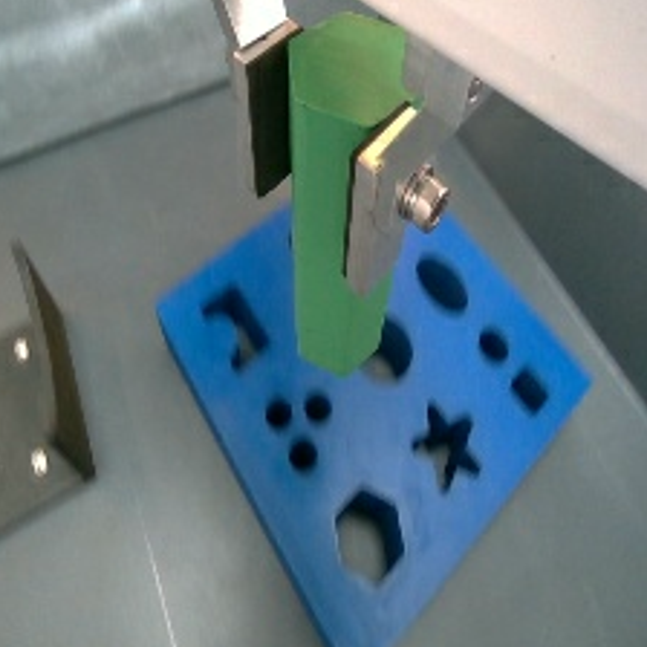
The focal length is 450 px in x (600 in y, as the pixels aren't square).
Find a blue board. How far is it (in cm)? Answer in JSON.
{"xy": [454, 316], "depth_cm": 33.7}
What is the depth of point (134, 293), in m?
0.39
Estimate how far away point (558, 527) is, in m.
0.33
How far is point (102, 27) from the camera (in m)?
0.45
